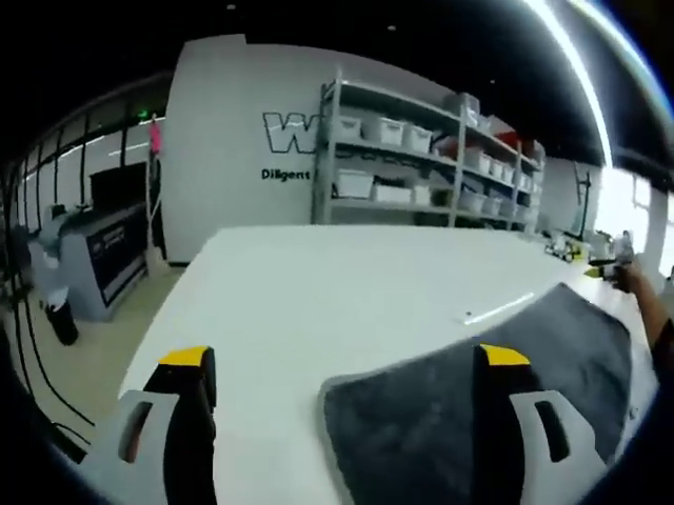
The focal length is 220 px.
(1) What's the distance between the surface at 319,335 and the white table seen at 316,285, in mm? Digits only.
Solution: 131
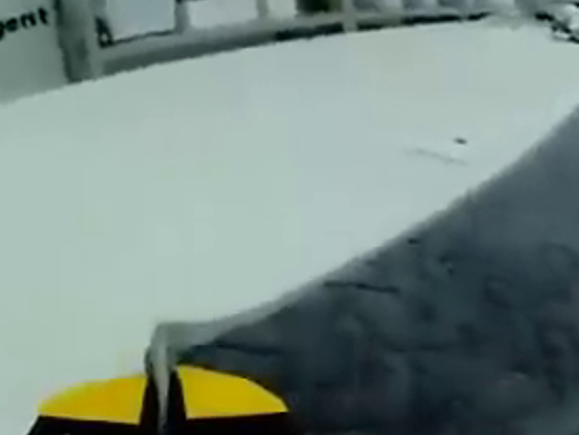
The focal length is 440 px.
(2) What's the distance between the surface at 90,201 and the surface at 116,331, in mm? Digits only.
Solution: 120
